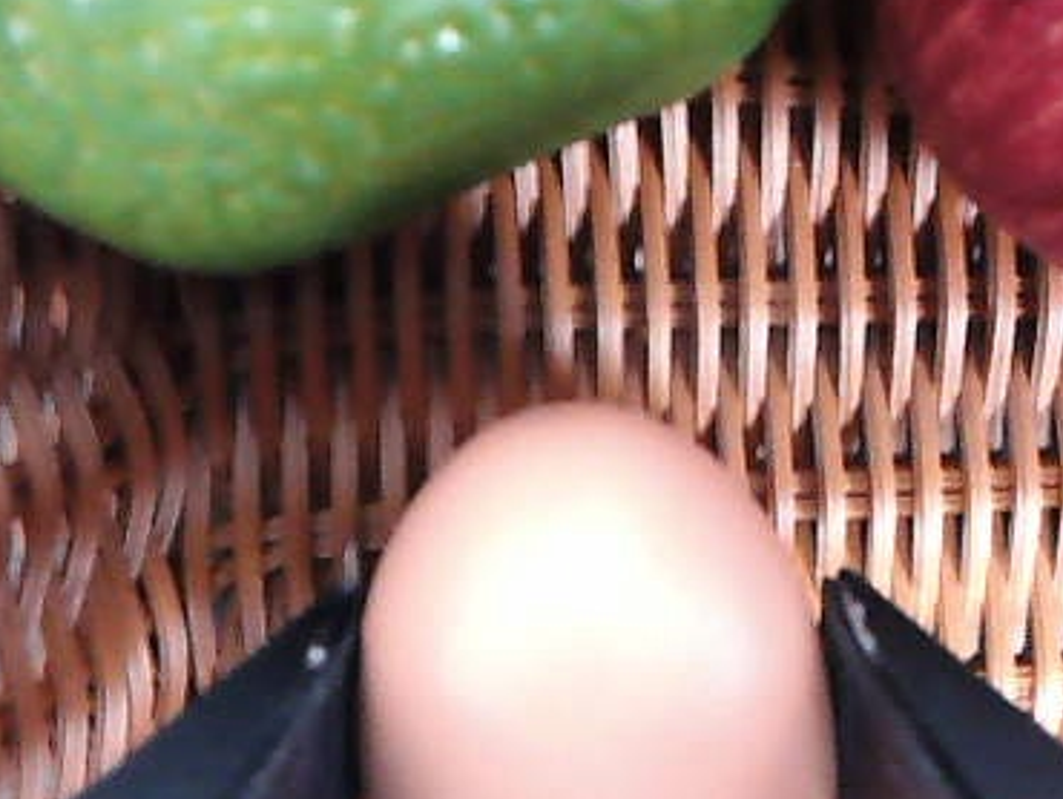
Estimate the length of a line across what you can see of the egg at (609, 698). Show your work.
True span ≈ 3.8 cm
Endpoints: (363, 698), (825, 698)
Apparent span = 825 - 363 = 462 px
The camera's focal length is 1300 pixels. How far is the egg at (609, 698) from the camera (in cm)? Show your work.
Distance from the camera = focal length * true span / apparent span = 1300 * 3.8 / 462 = 10.7 cm
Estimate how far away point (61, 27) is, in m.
0.08
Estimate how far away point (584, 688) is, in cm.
10.0
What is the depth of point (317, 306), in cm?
13.7
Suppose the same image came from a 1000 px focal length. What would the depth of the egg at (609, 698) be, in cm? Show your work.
Distance from the camera = focal length * true span / apparent span = 1000 * 3.8 / 462 = 8.2 cm
